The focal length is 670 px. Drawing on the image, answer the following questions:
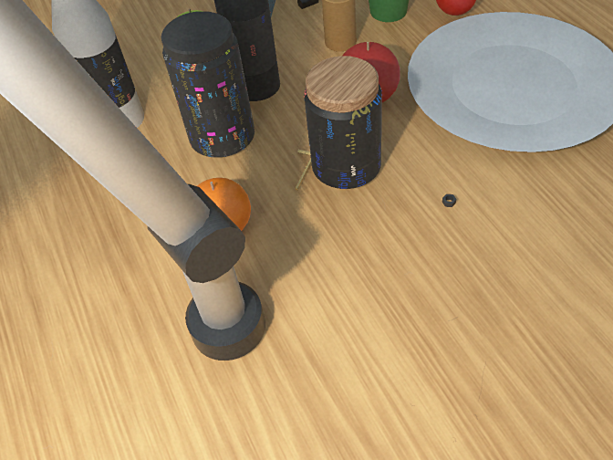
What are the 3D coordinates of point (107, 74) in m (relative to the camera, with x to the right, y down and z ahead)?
(-0.219, -0.171, 0.749)

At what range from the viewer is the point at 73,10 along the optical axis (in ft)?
2.273

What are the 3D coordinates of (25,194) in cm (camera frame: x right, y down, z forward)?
(-31.4, -3.9, 76.7)

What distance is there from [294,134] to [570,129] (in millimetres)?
317

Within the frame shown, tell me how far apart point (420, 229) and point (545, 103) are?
244 mm

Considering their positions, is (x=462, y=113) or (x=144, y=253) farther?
(x=462, y=113)

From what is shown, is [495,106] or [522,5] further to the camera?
[522,5]

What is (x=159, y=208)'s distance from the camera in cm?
45.1

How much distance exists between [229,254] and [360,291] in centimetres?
18.0

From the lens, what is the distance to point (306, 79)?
0.658 meters

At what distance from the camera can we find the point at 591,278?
63.5cm

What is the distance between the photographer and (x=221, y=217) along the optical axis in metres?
0.501

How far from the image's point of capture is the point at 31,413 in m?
0.601

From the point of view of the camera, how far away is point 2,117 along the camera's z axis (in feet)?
2.802

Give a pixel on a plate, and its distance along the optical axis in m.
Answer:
(517,81), 0.814 m

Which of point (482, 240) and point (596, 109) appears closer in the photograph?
point (482, 240)

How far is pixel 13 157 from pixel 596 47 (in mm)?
725

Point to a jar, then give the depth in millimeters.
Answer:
(344,121), 649 millimeters

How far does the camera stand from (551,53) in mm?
841
